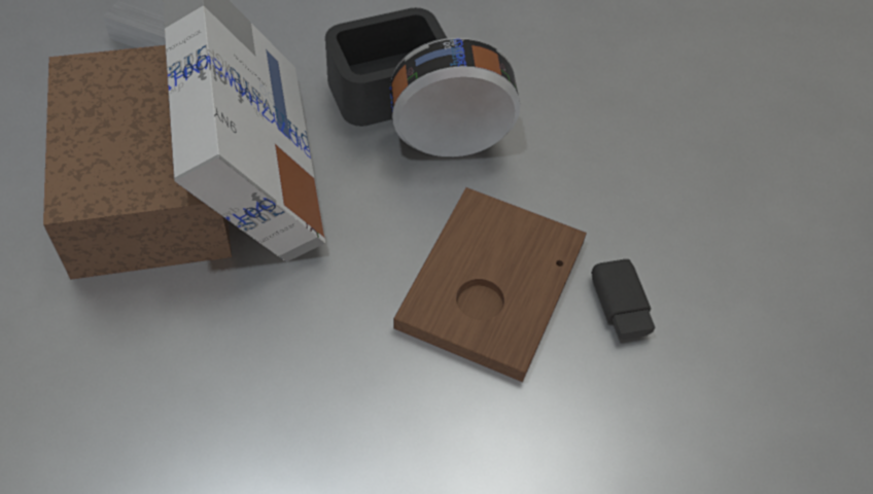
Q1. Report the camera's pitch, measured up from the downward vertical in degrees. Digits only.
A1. 35

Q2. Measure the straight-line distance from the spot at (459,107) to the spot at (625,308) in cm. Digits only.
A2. 16.7

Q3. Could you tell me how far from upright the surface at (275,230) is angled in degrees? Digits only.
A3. 0

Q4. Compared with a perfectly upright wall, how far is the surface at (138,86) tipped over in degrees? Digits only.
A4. 90

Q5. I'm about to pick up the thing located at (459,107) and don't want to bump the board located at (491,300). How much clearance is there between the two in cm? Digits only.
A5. 3.4

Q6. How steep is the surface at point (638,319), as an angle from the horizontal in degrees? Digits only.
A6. 0

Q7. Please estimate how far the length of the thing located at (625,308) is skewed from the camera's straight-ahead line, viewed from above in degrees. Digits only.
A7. 17

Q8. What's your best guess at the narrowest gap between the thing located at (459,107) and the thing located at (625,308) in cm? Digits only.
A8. 11.1

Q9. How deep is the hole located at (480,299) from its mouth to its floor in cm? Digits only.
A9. 0.8

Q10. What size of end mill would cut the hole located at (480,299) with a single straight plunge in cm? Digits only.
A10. 3.0

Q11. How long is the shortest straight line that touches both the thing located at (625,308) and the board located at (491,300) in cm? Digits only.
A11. 1.2

